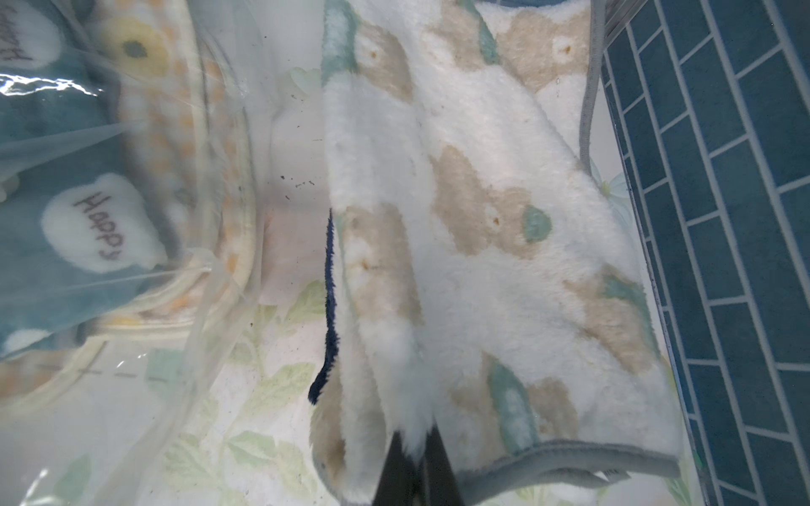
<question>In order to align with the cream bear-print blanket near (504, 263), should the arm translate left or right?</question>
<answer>Right.</answer>
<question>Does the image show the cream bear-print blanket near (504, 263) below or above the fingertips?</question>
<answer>Above.</answer>
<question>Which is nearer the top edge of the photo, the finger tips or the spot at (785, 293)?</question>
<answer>The spot at (785, 293).</answer>
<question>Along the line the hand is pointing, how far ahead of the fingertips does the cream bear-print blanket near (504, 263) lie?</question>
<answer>3.5 in.</answer>
